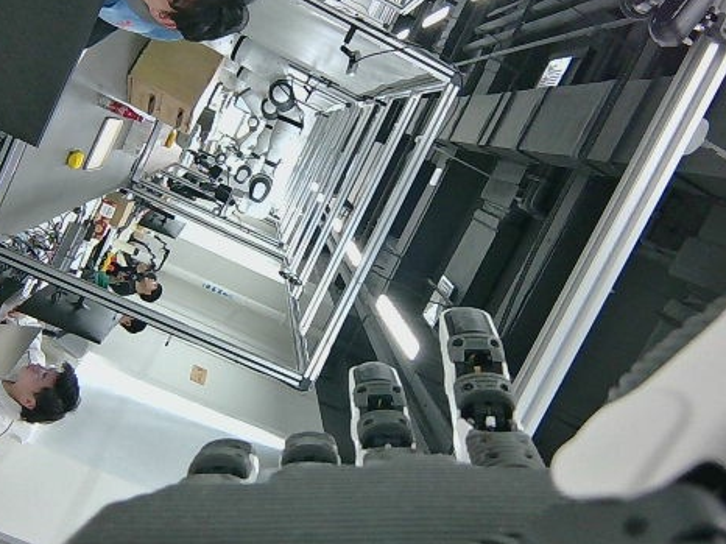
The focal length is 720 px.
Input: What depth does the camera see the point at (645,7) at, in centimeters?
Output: Around 64.3 centimeters
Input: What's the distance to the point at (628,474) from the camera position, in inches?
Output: Around 3.3 inches
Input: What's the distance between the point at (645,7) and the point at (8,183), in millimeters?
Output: Around 1976 millimeters
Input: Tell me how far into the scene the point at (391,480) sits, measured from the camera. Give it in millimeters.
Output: Around 100 millimeters
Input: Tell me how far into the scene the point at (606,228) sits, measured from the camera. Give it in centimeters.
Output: Around 67.4 centimeters
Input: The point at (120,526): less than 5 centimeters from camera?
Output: No
